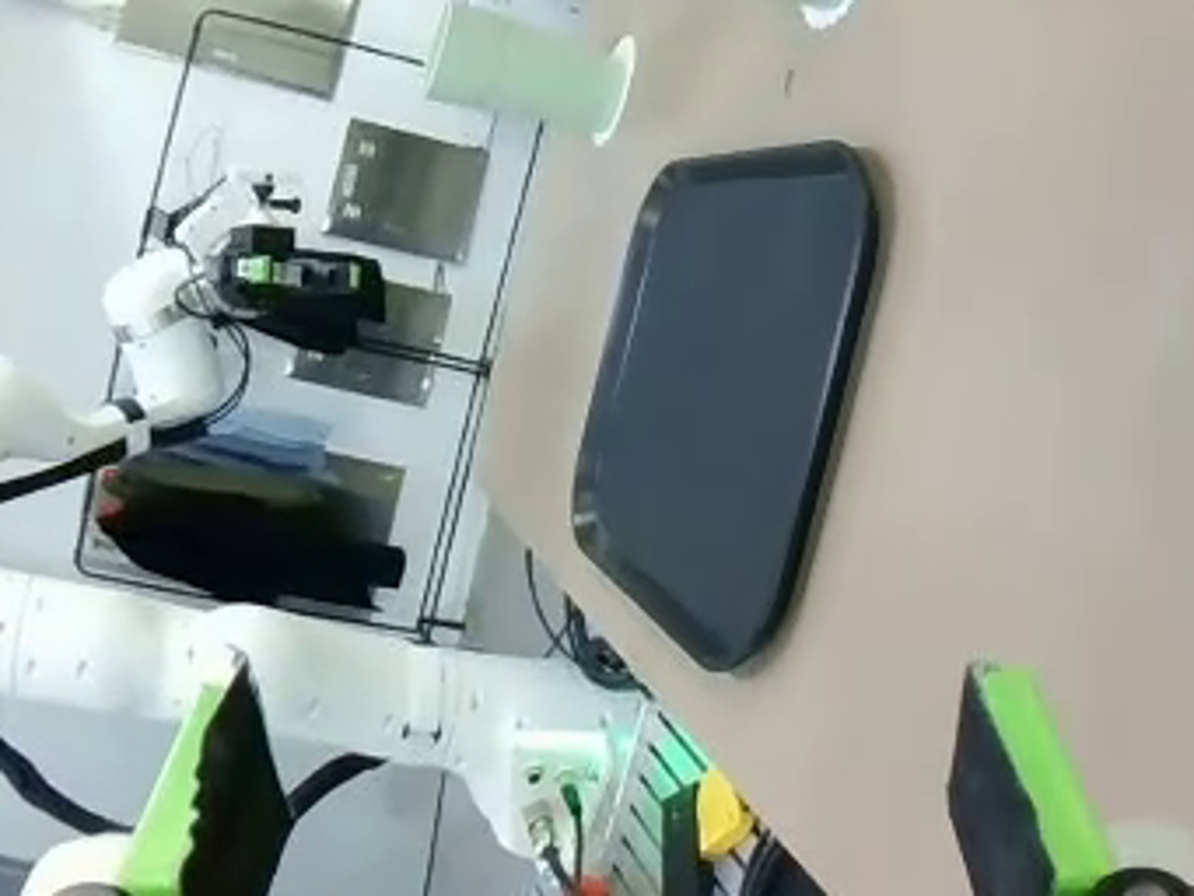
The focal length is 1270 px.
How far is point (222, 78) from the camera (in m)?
4.190
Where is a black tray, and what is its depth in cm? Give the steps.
Position in the image: (716, 404)
Endpoints: (662, 628), (779, 148)
Size in pixels = √((779 − 662)² + (628 − 148)²) = 494 px
Real size ≈ 26.8 cm
Depth = focal length × real size / size in pixels = 1270 × 26.8 / 494 = 68.9 cm
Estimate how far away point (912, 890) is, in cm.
42.6
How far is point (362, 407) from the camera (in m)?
4.420
